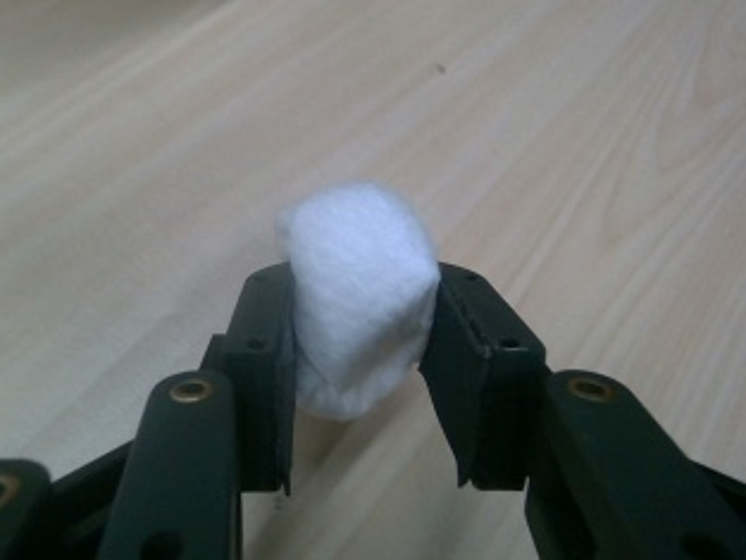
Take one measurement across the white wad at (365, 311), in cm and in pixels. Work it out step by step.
Actual size ≈ 4.3 cm
Endpoints: (353, 185), (374, 403)
Apparent size = √((374 − 353)² + (403 − 185)²) = 219 px
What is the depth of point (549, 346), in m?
0.14
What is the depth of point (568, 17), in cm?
20.8
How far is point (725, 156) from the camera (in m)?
0.18
